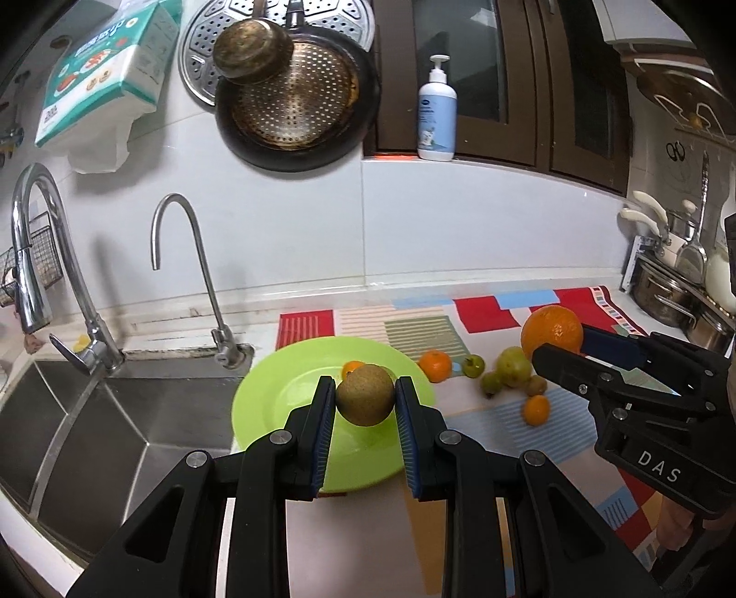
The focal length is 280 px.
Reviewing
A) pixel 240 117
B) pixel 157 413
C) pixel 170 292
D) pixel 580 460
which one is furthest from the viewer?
pixel 170 292

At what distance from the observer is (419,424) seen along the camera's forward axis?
0.085m

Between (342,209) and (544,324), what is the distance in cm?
34.0

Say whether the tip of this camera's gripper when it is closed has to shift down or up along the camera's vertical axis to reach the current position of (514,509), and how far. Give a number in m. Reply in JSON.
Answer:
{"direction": "down", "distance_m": 0.020}

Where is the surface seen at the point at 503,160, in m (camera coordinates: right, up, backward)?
(0.271, 0.298, -0.446)

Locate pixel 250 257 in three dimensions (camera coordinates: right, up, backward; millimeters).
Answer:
(-182, 89, -419)

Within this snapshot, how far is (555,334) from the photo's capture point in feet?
0.418

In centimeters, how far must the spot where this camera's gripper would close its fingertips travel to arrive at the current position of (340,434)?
16.6

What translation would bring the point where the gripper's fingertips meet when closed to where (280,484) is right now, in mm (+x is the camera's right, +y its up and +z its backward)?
(-22, -12, 67)

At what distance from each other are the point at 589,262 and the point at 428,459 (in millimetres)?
702

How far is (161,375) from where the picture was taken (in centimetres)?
36.6

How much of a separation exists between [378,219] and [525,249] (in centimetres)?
29.6

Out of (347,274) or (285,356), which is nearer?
(285,356)

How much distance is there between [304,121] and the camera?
0.956 feet

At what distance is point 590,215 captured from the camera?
1.472 ft

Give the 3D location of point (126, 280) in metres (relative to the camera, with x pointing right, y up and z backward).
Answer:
(-0.451, 0.062, -0.393)

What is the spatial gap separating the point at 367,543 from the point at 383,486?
5.9cm

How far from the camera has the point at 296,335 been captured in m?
0.414

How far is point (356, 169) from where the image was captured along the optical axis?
372 millimetres

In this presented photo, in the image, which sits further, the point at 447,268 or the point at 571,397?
the point at 447,268

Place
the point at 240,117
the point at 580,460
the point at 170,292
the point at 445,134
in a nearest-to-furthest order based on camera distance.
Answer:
1. the point at 580,460
2. the point at 240,117
3. the point at 445,134
4. the point at 170,292

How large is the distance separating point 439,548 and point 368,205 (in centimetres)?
42.9

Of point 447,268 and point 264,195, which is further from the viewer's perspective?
point 447,268

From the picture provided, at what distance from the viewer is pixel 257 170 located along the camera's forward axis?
0.351 metres

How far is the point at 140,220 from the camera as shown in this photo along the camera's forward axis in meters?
0.346

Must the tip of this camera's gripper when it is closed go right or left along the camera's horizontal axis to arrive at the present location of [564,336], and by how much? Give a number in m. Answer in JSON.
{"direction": "right", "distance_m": 0.108}

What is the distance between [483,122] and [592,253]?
398mm
